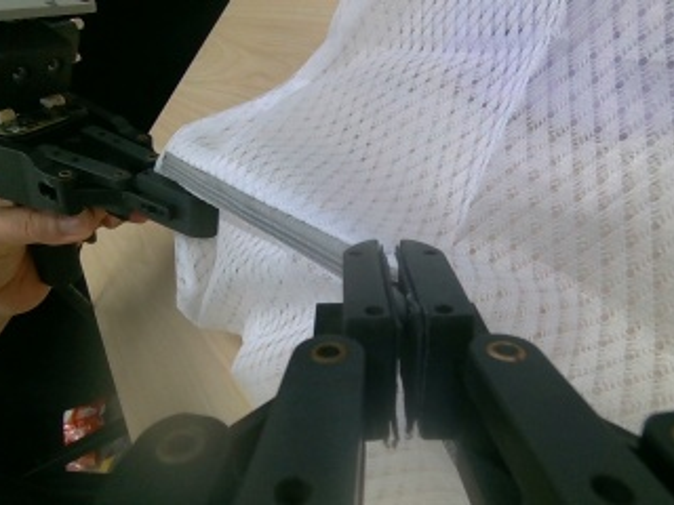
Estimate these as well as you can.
Report the point-to-point distance between the surface at (489, 57) and the surface at (41, 455). Roughly is fine.
Answer: 163 centimetres
Does the camera see the surface at (514, 264) from a shorter distance than the surface at (489, 57)? Answer yes or no.
Answer: yes
What's the distance to the surface at (234, 83) from the camera position? Roughly is fine.
Answer: 40 centimetres
Say the depth of the surface at (361, 337). Roughly is fine.
Answer: 8 centimetres
